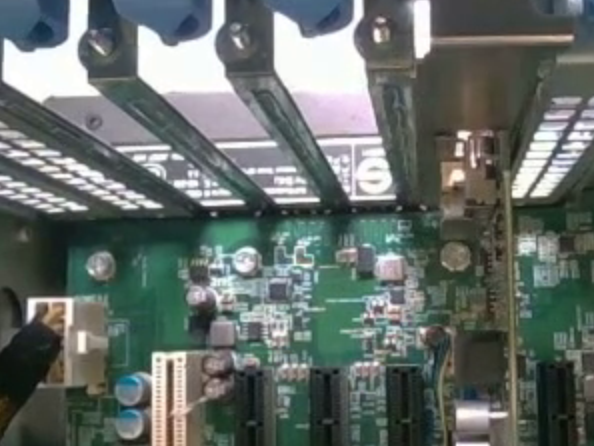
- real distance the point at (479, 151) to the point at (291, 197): 7.0 centimeters
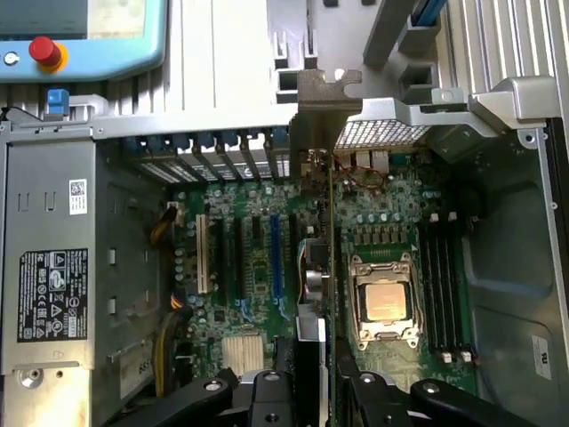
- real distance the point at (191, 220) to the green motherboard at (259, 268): 9.5 centimeters
